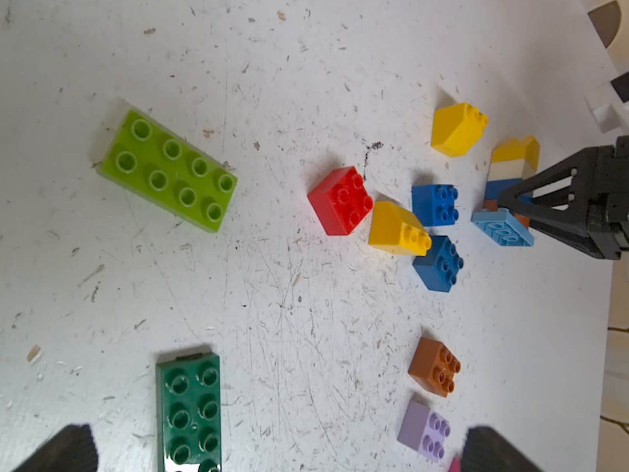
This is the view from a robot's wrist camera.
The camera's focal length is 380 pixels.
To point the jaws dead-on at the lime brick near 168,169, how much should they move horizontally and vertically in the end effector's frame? Left 5.4 centimetres, up 2.9 centimetres.
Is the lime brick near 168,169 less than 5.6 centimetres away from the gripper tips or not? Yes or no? No.
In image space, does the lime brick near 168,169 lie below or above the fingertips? Above.
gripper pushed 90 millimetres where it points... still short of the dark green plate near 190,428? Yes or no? No.
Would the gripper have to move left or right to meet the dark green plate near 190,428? left
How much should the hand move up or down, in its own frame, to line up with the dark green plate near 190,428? Down 8.2 centimetres.
